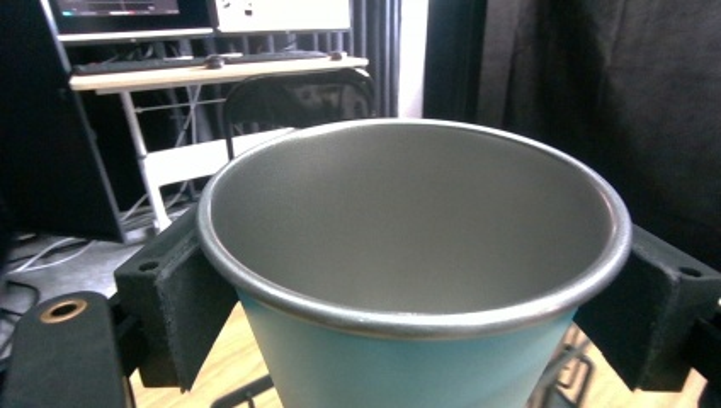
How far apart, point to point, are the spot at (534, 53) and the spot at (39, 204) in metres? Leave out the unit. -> 1.99
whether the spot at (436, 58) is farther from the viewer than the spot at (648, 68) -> Yes
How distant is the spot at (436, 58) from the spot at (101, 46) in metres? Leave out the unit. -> 1.23
